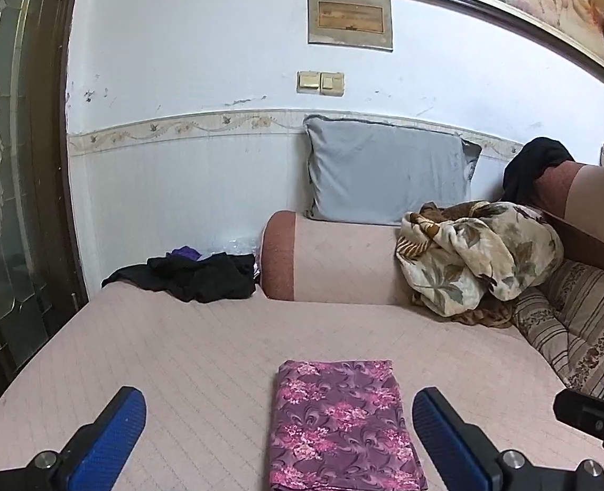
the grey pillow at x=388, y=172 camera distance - 1041 millimetres
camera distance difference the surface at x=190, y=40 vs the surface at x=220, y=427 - 542 millimetres
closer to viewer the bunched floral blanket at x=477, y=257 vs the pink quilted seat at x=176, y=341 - the pink quilted seat
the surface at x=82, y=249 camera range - 1095 millimetres
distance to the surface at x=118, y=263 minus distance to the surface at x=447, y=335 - 431 millimetres
